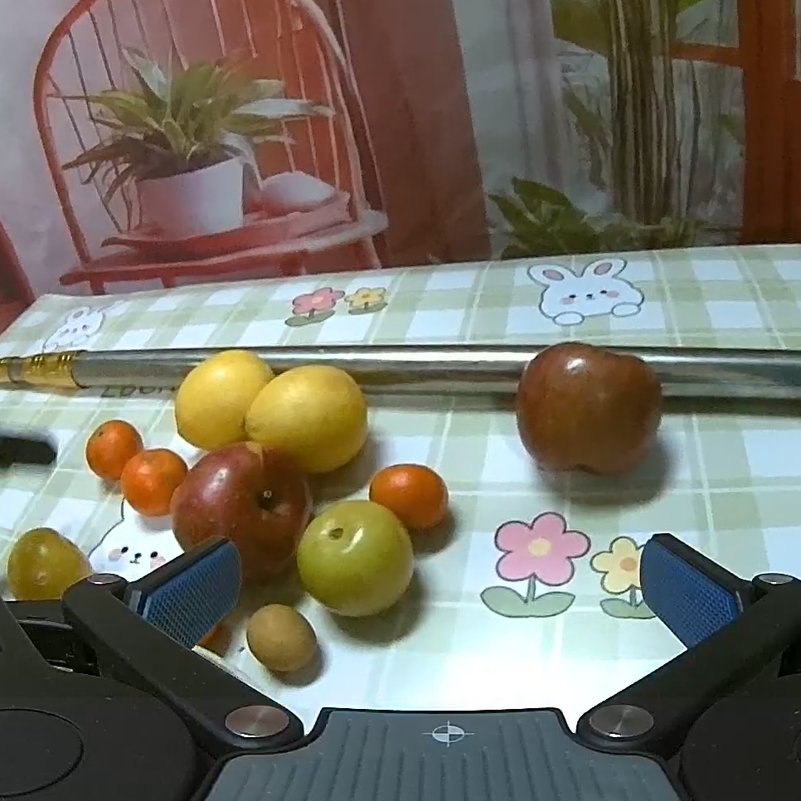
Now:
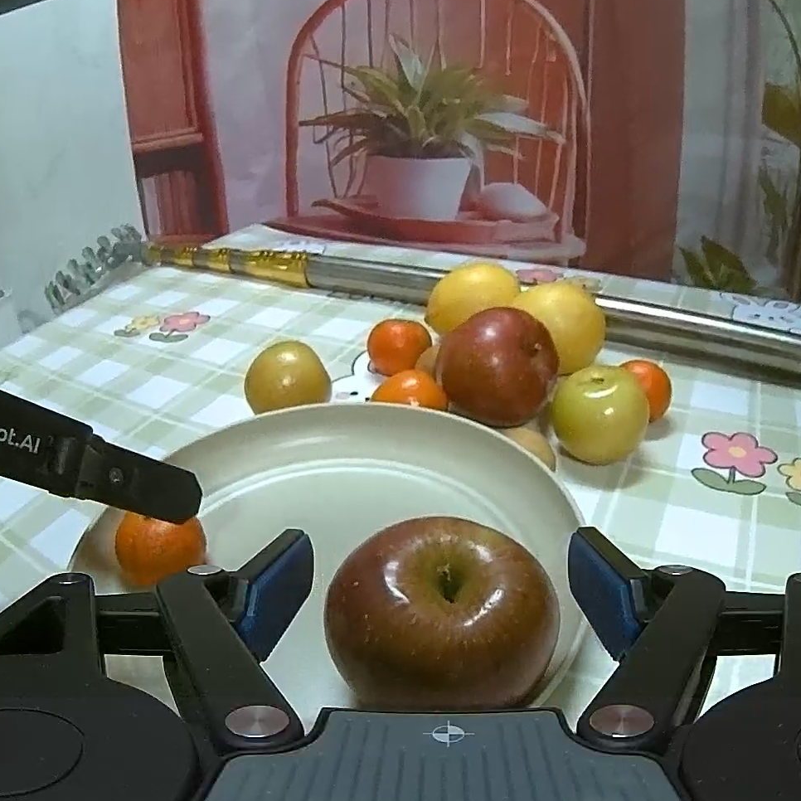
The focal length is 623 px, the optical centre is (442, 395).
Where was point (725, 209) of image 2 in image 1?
[532, 142]
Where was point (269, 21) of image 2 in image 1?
[5, 71]
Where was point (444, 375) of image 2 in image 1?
[179, 540]
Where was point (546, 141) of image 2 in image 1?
[314, 118]
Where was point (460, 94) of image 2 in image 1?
[211, 93]
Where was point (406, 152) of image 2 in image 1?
[174, 168]
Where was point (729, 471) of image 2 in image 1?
[528, 583]
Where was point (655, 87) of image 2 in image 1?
[422, 28]
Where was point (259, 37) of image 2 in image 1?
[0, 91]
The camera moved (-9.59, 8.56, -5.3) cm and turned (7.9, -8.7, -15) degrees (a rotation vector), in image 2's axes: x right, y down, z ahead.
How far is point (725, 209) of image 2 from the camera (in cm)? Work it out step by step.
In image 1: (532, 142)
Lens distortion: too large to triangulate
Depth ≈ 64.9 cm
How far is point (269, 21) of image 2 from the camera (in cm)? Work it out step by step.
In image 1: (5, 71)
Lens distortion: too large to triangulate
Depth ≈ 71.4 cm
